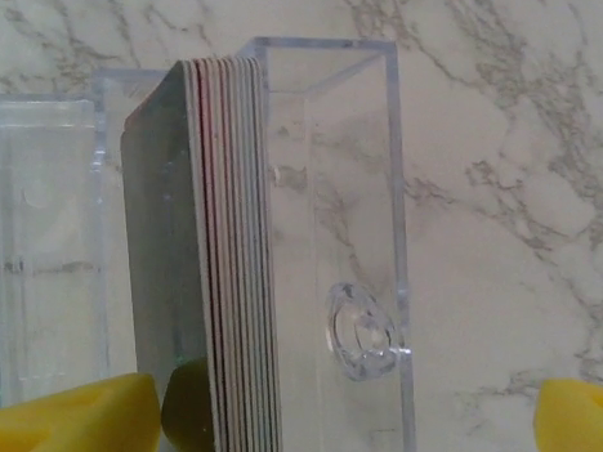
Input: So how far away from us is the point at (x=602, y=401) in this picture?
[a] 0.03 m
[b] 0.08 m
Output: b
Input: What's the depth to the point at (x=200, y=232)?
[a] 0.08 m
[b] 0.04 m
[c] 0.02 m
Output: a
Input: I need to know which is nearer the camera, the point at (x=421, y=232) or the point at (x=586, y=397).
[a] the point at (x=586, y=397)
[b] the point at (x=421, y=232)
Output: a
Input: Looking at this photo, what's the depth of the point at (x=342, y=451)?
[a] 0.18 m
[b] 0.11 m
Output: a
